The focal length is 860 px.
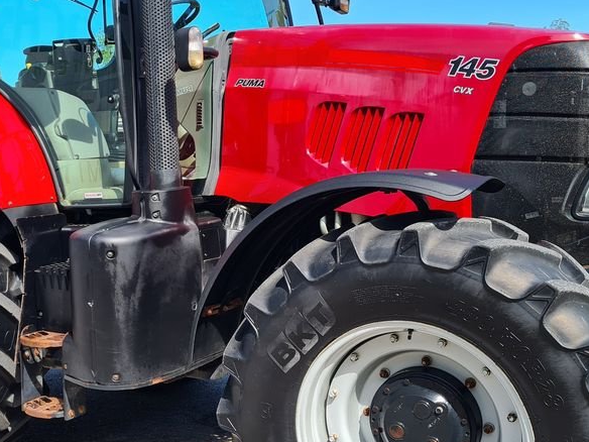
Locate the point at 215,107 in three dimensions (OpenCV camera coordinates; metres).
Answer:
(-0.31, -0.44, 3.34)

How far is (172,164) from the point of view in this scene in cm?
309

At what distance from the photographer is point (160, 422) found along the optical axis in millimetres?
4182

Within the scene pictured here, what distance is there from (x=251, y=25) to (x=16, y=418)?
6.34 ft

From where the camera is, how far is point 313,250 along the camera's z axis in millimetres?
2643

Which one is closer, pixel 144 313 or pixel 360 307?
pixel 360 307

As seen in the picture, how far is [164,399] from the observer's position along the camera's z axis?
180 inches

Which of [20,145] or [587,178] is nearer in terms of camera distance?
[587,178]

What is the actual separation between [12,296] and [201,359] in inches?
31.3

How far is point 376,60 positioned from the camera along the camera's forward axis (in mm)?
2997

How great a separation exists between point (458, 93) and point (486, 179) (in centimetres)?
44

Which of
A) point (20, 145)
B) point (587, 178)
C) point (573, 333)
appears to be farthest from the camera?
point (20, 145)

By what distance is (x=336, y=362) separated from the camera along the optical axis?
2.62 metres

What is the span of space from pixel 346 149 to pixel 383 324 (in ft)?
2.54

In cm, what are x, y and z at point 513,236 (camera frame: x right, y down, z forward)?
(61, 5, 253)

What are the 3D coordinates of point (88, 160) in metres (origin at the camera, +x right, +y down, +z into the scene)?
(-0.83, -0.24, 3.41)

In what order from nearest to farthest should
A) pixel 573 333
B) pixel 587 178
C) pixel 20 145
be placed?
pixel 573 333 → pixel 587 178 → pixel 20 145

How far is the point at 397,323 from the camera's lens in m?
2.50

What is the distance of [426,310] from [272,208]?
1.88ft

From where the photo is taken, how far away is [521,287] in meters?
2.32

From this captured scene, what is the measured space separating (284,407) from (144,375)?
63 centimetres

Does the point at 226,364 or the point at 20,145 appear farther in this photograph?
the point at 20,145

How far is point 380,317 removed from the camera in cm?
247
